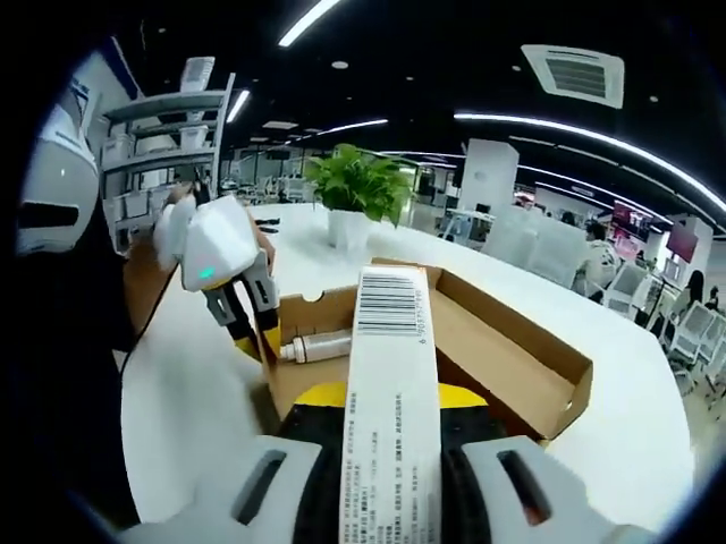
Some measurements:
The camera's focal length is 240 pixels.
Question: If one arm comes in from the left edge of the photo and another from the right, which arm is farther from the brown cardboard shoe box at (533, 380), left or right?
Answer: left

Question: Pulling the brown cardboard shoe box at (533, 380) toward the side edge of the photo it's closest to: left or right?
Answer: right

